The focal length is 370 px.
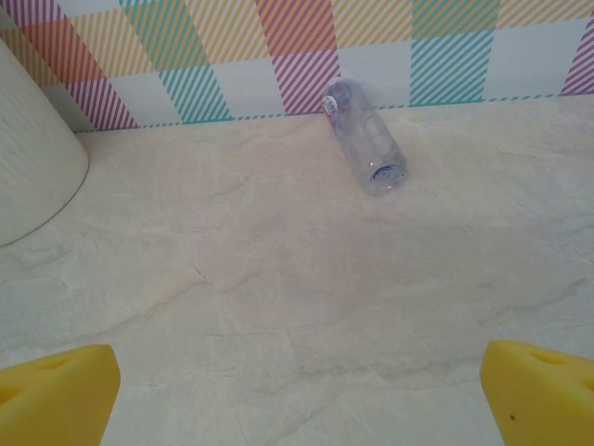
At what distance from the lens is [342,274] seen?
1.136 feet

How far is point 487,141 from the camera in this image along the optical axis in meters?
0.406

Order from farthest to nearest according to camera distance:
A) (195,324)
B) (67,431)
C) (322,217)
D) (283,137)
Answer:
(283,137)
(322,217)
(195,324)
(67,431)

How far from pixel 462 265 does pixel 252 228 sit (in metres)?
0.215

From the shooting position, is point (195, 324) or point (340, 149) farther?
point (340, 149)

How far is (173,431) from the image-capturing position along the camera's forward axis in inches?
11.56

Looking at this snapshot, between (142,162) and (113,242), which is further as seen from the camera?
(142,162)

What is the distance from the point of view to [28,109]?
1.464ft

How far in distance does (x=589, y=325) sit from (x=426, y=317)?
0.117m

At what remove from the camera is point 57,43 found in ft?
1.683

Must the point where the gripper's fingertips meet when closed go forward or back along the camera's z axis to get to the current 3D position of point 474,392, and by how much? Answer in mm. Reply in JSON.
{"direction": "forward", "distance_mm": 171}

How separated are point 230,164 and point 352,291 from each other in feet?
0.799

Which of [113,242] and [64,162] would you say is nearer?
[113,242]

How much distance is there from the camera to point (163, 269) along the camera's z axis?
39.7 cm

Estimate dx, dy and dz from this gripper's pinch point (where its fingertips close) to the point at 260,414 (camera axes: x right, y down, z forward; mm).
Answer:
(-27, 116, 194)

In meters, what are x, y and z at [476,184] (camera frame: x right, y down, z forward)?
(0.190, -0.041, 0.374)

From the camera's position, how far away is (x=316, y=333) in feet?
1.040

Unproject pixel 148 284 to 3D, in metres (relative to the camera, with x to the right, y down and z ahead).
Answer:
(-0.154, 0.065, 0.390)

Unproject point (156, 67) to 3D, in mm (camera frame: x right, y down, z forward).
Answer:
(-194, -223, 516)

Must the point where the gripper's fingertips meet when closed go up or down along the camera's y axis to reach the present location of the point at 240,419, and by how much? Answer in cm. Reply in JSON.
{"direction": "down", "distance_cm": 12.0}

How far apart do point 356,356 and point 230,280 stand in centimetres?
14.6

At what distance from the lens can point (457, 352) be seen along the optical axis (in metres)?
0.283

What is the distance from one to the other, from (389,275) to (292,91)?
0.989ft

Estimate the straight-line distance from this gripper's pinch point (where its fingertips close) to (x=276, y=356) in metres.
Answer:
0.234

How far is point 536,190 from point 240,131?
14.47 inches

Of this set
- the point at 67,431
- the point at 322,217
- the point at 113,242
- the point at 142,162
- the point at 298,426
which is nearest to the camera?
the point at 67,431

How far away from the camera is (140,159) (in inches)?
21.04
